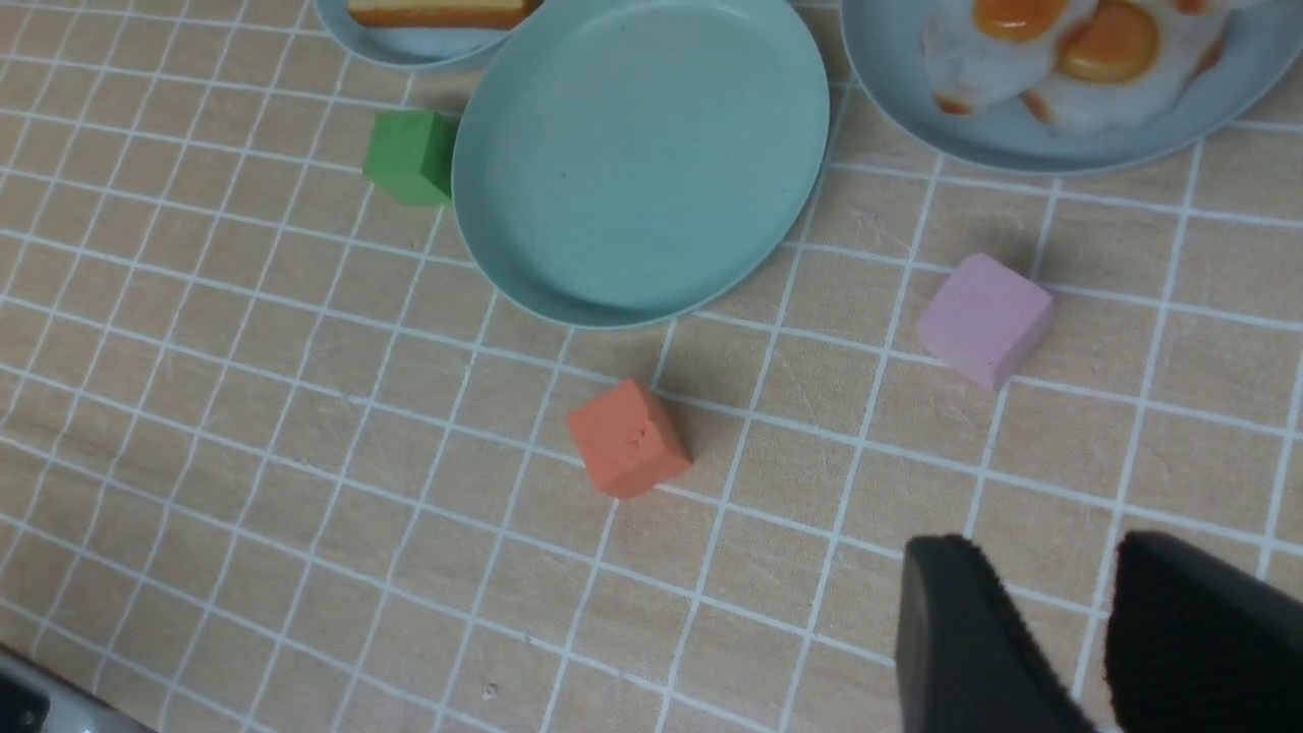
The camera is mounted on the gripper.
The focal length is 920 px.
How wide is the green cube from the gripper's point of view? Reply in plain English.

Probably around 1.6 inches.

